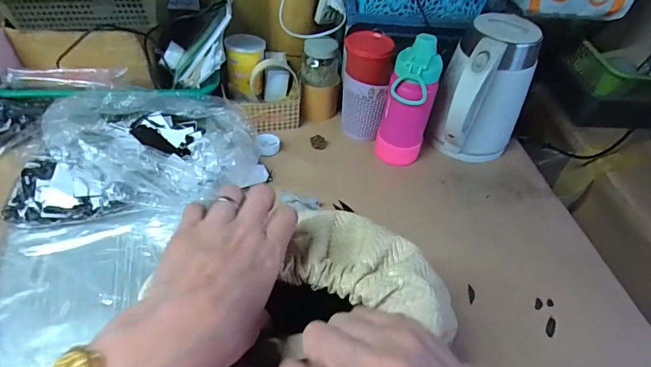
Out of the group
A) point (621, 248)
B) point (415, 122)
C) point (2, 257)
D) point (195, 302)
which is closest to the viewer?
point (195, 302)

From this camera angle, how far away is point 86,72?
627 millimetres

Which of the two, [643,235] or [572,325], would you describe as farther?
[643,235]

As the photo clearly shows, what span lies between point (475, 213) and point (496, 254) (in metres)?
0.08

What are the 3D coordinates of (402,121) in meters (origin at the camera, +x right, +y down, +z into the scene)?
(0.125, -0.100, 0.649)

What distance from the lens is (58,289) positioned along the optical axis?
0.47 meters

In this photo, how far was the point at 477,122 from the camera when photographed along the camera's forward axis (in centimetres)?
65.9

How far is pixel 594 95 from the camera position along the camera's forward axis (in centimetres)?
80.0

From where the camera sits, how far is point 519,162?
2.369ft

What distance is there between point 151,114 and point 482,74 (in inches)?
20.13

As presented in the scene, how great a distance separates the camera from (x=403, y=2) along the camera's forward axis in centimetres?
67.5

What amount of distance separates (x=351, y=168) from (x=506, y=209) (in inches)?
10.50

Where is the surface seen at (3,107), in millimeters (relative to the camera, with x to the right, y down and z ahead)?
(-497, -117, 615)

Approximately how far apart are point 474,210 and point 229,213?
1.627 ft

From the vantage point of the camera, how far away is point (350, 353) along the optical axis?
212 mm

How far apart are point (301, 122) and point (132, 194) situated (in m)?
0.33

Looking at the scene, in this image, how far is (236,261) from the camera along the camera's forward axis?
241 mm

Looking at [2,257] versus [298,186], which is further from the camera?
[298,186]

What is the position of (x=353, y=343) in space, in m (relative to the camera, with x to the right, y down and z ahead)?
(0.015, 0.087, 0.216)

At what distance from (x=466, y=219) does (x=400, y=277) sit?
396 millimetres

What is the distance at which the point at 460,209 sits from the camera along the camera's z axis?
664 millimetres

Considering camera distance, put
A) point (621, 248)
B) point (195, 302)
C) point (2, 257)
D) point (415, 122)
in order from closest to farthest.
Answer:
1. point (195, 302)
2. point (2, 257)
3. point (415, 122)
4. point (621, 248)

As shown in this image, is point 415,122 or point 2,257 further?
point 415,122
